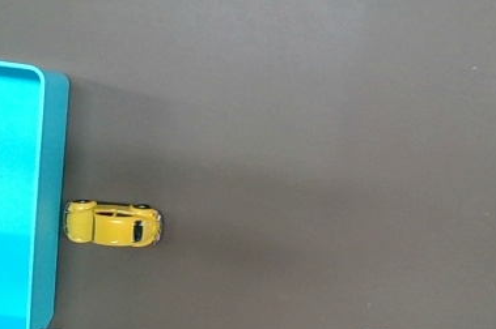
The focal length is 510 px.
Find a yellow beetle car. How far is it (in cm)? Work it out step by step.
Pixel: (90, 221)
Opposite edges: (65, 220), (161, 227)
Apparent span = sqrt((161 - 65)^2 + (227 - 220)^2) = 96 px
Real span: about 10.8 cm
Depth = focal length * real span / apparent span = 510 * 10.8 / 96 = 57.4 cm
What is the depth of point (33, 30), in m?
0.565
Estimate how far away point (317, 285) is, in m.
0.620
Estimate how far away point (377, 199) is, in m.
0.604
